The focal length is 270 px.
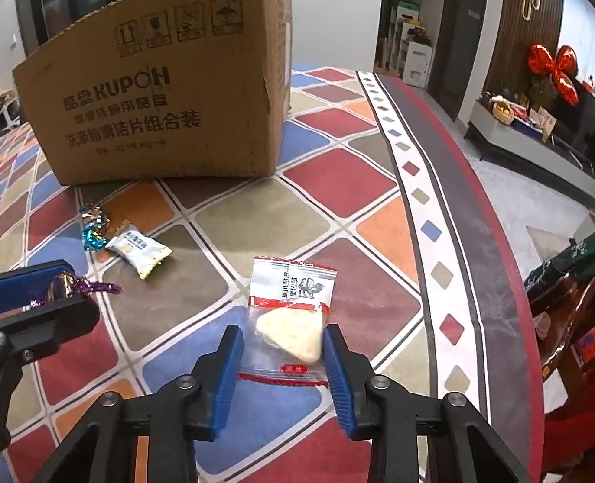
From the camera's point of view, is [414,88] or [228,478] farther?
[414,88]

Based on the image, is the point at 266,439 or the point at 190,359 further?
the point at 190,359

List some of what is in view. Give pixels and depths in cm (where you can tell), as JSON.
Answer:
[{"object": "cardboard box", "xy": [166, 87], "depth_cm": 13.1}, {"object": "white wedge snack", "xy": [289, 317], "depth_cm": 11.9}, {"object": "wooden chair", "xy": [573, 321]}]

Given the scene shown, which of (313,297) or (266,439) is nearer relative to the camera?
(266,439)

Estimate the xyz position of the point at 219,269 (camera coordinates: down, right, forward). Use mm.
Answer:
(16, -45, 148)

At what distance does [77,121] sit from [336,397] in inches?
9.69

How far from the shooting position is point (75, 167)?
6.94 inches

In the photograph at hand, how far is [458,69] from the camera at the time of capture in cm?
193.2

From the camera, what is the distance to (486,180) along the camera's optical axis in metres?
1.487

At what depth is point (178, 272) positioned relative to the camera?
14.5 centimetres

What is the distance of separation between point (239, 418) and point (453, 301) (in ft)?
0.441

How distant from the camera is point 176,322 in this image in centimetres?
12.6

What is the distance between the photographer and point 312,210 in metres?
0.180

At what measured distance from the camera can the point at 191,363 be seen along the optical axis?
113mm

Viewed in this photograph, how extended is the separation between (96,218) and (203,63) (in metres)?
0.131

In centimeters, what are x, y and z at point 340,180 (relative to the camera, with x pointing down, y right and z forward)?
(-4.7, 3.4, 20.1)

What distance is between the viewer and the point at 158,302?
0.434 feet

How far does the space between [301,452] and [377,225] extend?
142mm
